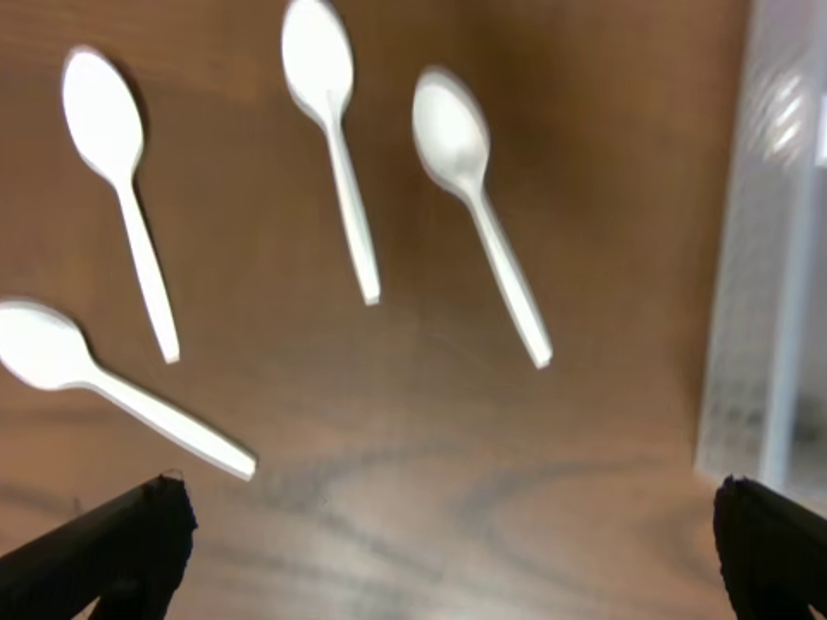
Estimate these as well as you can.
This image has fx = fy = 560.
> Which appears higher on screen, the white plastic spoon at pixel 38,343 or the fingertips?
the white plastic spoon at pixel 38,343
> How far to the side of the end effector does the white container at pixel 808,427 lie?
right: 204 mm
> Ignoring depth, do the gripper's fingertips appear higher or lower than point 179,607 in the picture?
higher
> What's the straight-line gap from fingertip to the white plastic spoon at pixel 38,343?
305 mm
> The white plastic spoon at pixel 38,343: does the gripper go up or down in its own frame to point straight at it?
down
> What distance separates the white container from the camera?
313 mm
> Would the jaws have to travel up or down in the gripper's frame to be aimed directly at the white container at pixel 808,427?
down
